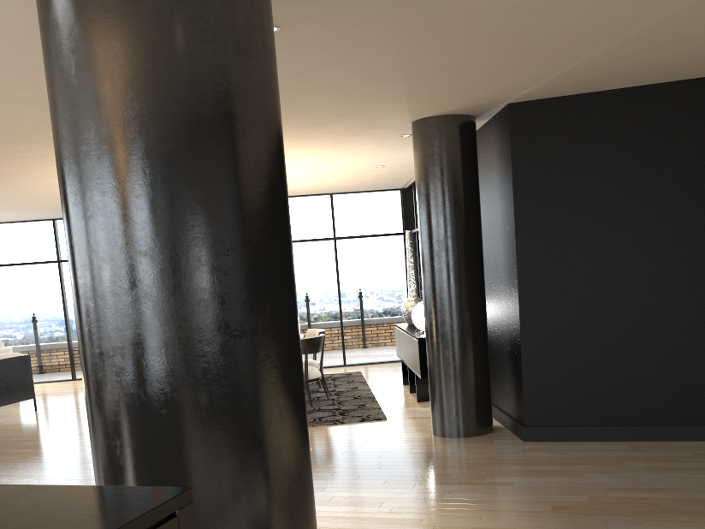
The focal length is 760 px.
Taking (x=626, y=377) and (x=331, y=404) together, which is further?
(x=331, y=404)

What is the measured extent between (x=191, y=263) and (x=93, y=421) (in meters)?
0.71

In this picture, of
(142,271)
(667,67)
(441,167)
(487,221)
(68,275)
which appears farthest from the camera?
(68,275)

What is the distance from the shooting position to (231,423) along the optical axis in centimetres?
286

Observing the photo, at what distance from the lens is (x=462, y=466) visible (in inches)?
216

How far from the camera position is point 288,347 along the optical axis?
10.1ft

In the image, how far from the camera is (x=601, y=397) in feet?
19.4

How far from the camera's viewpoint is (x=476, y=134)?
21.7 feet

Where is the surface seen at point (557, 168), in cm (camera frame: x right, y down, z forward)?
(161, -75, 601)

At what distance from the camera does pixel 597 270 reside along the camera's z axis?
19.4 feet

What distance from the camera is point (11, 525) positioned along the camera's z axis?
1.45 metres

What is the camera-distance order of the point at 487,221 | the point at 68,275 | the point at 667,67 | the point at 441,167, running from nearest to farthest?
the point at 667,67 < the point at 441,167 < the point at 487,221 < the point at 68,275

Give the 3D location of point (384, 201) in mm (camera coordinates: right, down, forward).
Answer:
(511, -975, 12106)

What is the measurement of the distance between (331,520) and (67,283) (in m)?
9.83

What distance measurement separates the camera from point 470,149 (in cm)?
651

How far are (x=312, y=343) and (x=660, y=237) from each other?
411 cm

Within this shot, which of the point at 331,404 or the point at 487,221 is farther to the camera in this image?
the point at 331,404

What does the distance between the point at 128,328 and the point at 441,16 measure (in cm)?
226

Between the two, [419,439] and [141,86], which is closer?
[141,86]

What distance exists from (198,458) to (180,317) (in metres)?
0.53

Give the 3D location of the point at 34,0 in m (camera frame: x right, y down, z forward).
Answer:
(-1.33, -1.10, 3.40)

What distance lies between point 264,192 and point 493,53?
7.41ft

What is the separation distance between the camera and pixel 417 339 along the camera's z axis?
788 cm
